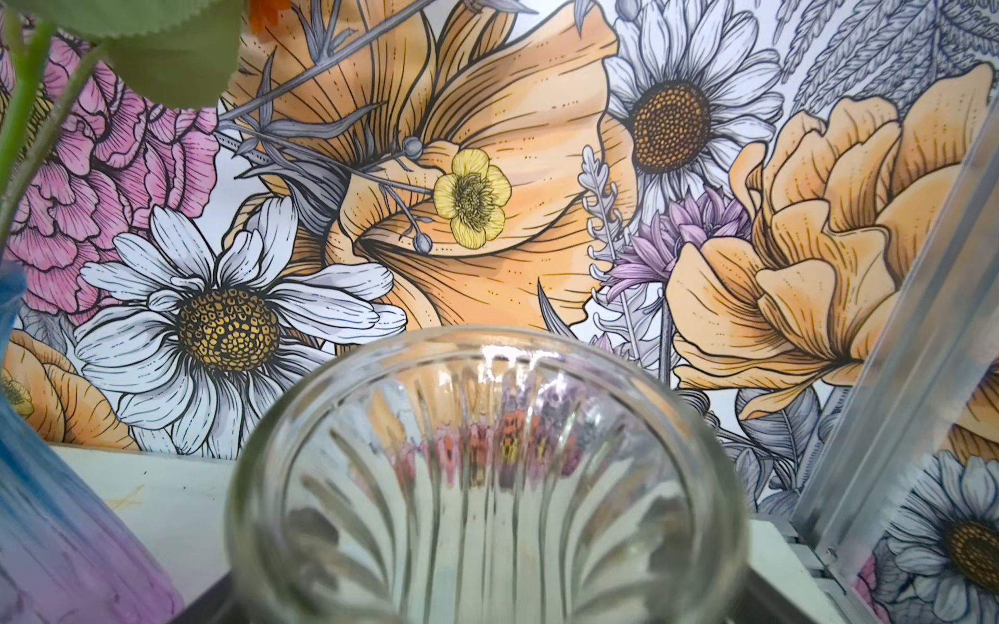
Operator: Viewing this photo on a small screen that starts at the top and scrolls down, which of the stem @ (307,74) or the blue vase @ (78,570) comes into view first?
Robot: the stem
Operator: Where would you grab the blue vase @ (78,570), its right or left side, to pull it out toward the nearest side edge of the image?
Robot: left
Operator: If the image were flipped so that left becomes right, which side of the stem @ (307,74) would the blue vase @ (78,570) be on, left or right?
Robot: right
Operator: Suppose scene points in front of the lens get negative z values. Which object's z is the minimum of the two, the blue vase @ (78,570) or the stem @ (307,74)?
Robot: the stem
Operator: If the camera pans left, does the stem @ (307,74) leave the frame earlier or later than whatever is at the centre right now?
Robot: later
